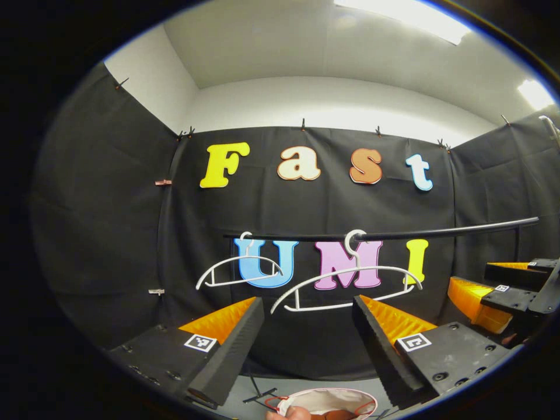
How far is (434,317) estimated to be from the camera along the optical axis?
0.69m

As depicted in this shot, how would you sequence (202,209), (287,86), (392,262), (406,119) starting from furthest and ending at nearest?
(287,86)
(406,119)
(202,209)
(392,262)

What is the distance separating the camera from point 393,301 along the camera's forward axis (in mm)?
764

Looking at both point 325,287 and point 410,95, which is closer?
point 325,287

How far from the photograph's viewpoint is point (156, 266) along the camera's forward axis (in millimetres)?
867

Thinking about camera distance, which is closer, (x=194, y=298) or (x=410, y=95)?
(x=194, y=298)

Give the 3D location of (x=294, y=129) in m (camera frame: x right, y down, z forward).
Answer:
(0.080, -0.594, 1.103)

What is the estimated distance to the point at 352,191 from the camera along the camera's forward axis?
3.154 feet

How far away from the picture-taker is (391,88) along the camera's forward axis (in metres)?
1.46

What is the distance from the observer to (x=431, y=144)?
96.0 cm

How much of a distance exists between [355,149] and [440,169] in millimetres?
655

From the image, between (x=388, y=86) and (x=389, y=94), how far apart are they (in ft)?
0.67

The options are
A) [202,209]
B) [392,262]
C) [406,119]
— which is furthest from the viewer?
[406,119]

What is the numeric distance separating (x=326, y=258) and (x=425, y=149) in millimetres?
1105

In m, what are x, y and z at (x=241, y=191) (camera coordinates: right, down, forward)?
(-0.217, -0.119, 1.018)

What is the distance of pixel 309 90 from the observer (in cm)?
157.3

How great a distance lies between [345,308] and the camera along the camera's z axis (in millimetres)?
790

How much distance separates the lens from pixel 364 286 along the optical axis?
805mm

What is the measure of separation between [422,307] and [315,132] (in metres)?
1.44

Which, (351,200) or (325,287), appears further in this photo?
(351,200)

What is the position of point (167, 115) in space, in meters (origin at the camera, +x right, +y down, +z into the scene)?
(-1.269, -1.141, 1.488)

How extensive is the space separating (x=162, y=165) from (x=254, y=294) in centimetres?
102.1

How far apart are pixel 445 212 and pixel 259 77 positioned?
2.53 m
